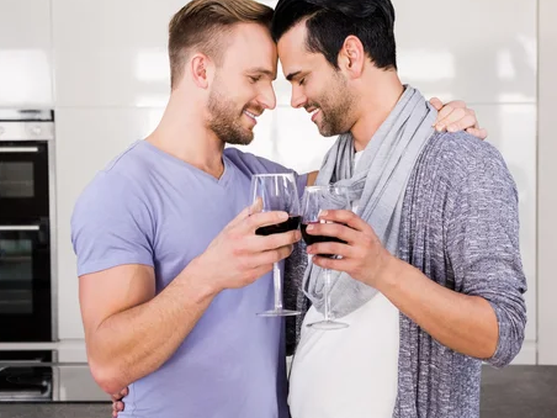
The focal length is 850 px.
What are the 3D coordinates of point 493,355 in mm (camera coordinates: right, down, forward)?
(356, 243, 1389)

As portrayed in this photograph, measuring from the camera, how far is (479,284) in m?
1.41

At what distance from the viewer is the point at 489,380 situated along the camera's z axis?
7.27 feet

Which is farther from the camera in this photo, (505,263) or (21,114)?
(21,114)

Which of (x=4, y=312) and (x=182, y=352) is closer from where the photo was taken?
(x=182, y=352)

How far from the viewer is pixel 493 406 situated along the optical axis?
1.97 metres

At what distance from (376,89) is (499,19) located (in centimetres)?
185

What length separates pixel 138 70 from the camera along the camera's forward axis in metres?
3.53

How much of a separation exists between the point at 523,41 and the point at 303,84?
1911 mm

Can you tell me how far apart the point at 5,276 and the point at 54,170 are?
50 centimetres

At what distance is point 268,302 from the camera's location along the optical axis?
1675mm

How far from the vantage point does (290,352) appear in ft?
6.20

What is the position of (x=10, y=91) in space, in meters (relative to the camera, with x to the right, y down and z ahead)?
(-1.12, -0.49, 3.58)

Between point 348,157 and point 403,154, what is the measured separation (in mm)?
245

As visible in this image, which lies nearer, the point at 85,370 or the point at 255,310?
the point at 255,310

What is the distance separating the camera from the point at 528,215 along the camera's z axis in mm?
3409

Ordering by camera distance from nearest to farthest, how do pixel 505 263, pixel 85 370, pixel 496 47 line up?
pixel 505 263
pixel 85 370
pixel 496 47

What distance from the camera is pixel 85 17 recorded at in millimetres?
3527

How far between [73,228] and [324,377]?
552 mm

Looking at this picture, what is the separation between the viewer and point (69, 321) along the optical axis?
3.56 m

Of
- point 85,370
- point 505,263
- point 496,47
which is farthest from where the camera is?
point 496,47

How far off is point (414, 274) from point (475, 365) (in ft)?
1.13

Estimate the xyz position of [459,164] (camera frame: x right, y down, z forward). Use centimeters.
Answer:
(33, -8, 153)
